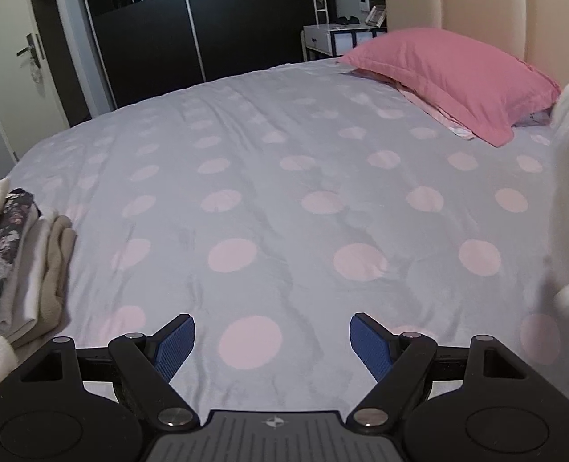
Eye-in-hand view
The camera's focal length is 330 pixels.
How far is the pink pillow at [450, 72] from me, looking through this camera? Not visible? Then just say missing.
74.1 centimeters
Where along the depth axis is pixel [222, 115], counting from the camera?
90.3 centimeters
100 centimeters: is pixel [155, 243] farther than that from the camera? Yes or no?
no
